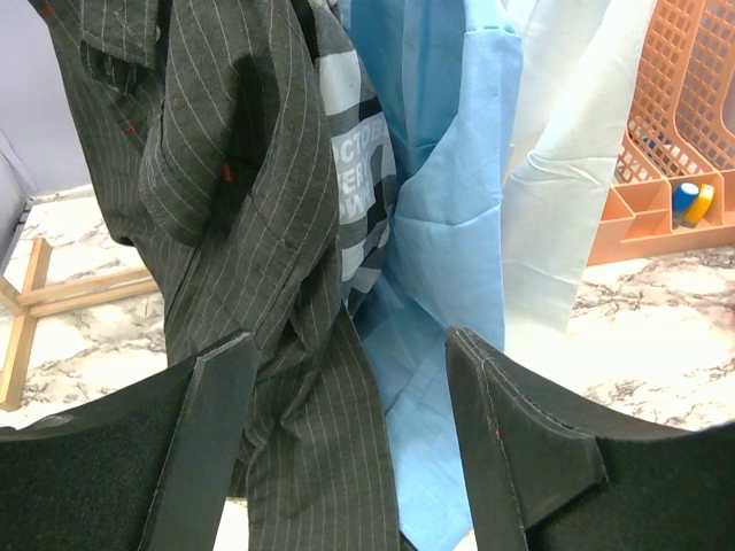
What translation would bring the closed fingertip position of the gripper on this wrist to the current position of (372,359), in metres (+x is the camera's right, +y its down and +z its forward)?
(0.008, 0.072, 0.372)

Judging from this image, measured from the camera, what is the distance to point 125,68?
0.255m

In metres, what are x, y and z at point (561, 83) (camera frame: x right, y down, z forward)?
(0.143, -0.149, 0.336)

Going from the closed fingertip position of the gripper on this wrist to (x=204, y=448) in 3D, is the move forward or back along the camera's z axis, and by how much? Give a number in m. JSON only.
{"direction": "back", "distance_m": 0.048}

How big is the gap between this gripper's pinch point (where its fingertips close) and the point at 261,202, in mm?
144

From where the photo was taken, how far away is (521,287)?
480 millimetres

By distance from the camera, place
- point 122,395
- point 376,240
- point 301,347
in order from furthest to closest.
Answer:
point 376,240 → point 301,347 → point 122,395

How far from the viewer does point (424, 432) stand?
47.3 centimetres

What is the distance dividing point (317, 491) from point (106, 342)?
0.342m

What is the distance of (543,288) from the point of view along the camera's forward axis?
47.1 centimetres

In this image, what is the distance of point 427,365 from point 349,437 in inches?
5.08

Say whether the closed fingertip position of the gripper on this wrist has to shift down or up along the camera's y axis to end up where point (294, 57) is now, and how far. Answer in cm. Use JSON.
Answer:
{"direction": "up", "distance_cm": 12.7}

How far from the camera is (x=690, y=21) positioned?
0.634m

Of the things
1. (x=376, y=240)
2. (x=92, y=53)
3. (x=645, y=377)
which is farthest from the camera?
(x=645, y=377)

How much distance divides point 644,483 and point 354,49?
28.2 centimetres

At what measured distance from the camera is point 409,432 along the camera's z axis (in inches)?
18.60

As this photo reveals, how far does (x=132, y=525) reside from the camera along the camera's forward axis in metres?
0.072

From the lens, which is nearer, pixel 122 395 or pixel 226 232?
pixel 122 395

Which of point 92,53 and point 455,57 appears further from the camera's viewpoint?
point 455,57

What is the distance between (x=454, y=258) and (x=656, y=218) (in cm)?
45.2

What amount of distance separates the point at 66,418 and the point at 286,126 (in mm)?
177

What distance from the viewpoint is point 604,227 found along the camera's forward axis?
0.574 metres

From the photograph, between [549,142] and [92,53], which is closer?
[92,53]

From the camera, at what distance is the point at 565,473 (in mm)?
60

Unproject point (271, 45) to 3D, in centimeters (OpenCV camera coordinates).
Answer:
(-4.7, -11.0, 20.9)

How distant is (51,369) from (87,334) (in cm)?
5.6

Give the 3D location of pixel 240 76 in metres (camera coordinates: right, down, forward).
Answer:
(-0.067, -0.106, 0.230)
